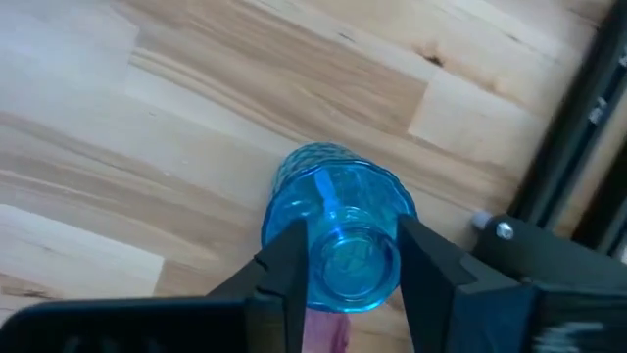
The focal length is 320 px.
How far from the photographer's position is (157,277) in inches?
8.15

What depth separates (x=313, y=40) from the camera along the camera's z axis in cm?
18.9

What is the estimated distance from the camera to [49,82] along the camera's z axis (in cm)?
18.3

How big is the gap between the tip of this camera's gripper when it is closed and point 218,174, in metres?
0.117

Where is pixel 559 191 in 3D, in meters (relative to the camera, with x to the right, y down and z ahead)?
(0.154, 0.009, 0.201)

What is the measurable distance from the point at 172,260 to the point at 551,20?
0.284 metres

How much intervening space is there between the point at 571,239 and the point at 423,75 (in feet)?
0.493

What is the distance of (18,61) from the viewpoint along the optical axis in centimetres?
18.0

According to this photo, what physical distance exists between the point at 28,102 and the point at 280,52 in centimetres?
15.0

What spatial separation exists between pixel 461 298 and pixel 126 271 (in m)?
0.214

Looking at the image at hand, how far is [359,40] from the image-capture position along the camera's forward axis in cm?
19.1

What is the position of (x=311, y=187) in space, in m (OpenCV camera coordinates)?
(-0.003, 0.004, 0.112)

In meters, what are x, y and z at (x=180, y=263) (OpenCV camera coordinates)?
(-0.090, 0.056, 0.207)

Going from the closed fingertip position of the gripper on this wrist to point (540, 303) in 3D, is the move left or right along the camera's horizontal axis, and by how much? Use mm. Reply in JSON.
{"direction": "right", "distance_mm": 19}

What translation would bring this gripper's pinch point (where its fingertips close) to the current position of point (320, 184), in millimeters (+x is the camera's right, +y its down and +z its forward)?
(-10, -16, 3)

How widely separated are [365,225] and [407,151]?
0.381 ft

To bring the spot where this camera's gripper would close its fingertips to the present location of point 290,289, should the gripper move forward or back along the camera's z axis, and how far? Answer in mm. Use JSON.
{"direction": "back", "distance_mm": 42}

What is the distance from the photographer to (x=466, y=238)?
8.52 inches

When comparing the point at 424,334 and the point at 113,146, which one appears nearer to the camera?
the point at 424,334

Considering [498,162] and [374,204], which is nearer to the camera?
[374,204]

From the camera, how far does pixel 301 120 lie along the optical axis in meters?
0.197

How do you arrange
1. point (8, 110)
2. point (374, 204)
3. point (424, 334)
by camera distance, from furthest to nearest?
point (8, 110), point (374, 204), point (424, 334)

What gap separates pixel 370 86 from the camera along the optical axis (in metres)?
0.196

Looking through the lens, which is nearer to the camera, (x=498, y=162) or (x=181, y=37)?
(x=181, y=37)

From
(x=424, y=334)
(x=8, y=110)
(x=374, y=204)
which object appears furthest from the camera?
(x=8, y=110)

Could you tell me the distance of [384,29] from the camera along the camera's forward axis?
0.627 feet

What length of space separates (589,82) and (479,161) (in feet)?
0.267
